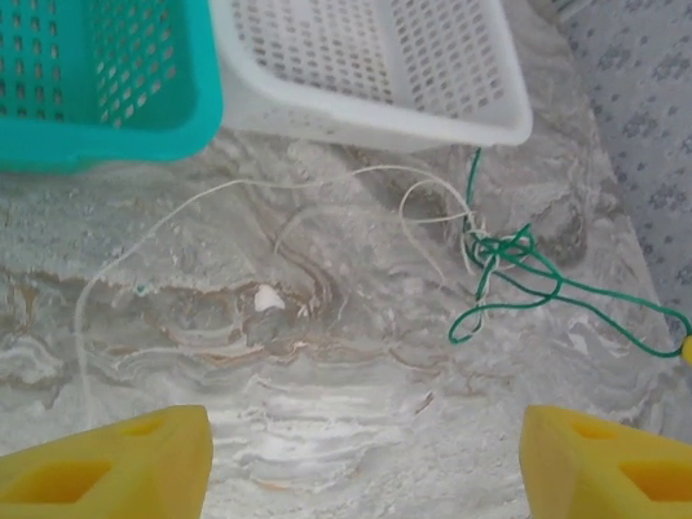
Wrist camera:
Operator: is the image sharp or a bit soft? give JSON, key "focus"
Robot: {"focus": "a bit soft"}
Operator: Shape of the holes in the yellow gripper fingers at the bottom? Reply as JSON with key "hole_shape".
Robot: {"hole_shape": "roughly rectangular"}
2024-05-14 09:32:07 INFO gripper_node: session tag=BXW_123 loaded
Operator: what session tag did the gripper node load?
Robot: The gripper node loaded session tag BXW_123.
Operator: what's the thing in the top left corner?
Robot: a plastic basket
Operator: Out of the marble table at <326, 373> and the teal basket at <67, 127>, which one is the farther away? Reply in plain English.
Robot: Farther: the marble table
